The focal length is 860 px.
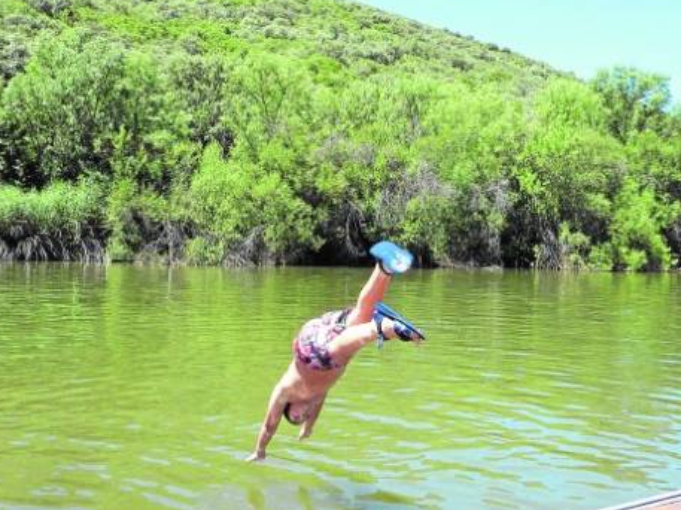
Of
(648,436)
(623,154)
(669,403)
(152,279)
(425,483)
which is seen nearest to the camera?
(425,483)

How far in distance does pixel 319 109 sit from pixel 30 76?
18444mm

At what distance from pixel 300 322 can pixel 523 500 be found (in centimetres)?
1402

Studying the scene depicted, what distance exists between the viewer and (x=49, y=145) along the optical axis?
55282 millimetres

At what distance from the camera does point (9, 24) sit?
70938 millimetres

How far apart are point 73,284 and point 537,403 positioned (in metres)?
24.2

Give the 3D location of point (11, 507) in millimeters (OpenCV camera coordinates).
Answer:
(-2845, 2185, 7664)

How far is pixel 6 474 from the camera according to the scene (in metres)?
8.66

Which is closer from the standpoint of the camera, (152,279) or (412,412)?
(412,412)

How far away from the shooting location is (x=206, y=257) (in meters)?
48.5

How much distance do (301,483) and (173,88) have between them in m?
57.8

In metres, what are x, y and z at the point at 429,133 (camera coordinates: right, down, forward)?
(5.84, -7.93, 56.13)

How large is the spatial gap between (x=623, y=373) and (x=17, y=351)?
36.2ft

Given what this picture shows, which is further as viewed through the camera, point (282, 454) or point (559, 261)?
point (559, 261)

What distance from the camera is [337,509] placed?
7586 mm

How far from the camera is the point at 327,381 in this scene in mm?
6658

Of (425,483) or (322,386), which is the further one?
(425,483)

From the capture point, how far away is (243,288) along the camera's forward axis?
3250 cm

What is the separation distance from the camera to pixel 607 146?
54.9m

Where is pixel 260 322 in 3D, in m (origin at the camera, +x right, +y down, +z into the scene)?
(-1.98, 1.67, 21.50)

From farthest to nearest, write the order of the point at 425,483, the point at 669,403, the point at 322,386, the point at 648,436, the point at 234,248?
1. the point at 234,248
2. the point at 669,403
3. the point at 648,436
4. the point at 425,483
5. the point at 322,386

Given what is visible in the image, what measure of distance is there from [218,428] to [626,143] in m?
56.5

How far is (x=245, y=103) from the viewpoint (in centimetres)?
5659
